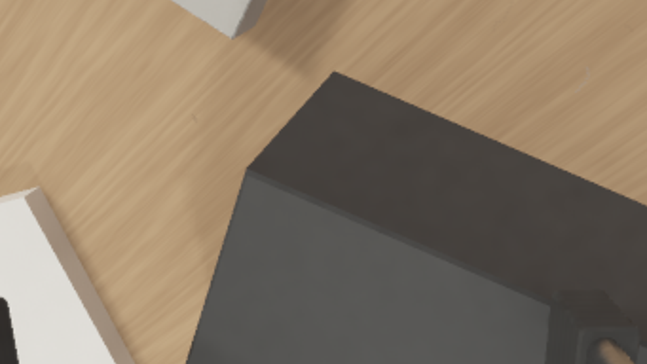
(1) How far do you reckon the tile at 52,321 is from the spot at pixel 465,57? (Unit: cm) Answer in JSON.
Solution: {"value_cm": 16.5}
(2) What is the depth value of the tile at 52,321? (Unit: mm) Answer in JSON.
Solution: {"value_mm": 244}
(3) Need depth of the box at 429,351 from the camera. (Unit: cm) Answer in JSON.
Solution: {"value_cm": 13.5}
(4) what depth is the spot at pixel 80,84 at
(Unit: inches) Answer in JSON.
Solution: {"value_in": 8.4}
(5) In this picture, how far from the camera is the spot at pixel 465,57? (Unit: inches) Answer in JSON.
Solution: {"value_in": 7.2}
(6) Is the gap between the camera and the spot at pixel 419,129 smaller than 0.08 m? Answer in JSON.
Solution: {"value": false}
